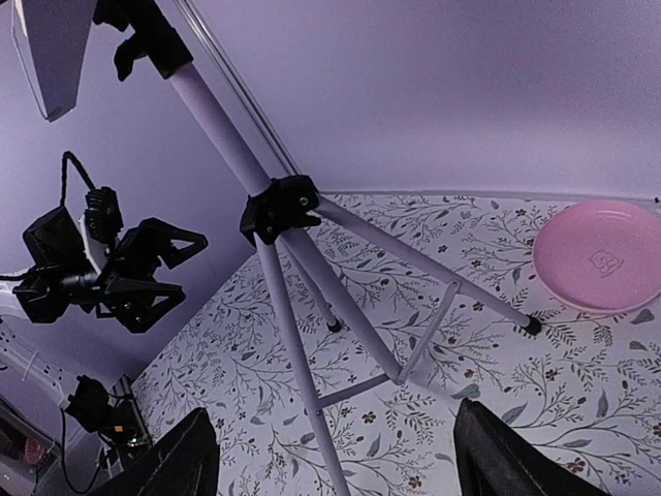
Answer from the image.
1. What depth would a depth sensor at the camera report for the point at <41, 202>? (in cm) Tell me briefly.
Roughly 59.7cm.
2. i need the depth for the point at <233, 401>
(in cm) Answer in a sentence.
The point at <233, 401> sits about 51.6cm away.
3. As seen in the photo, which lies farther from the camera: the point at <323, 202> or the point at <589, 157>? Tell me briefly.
Farther: the point at <589, 157>
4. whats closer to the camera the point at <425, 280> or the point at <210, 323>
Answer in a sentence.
The point at <425, 280> is closer.
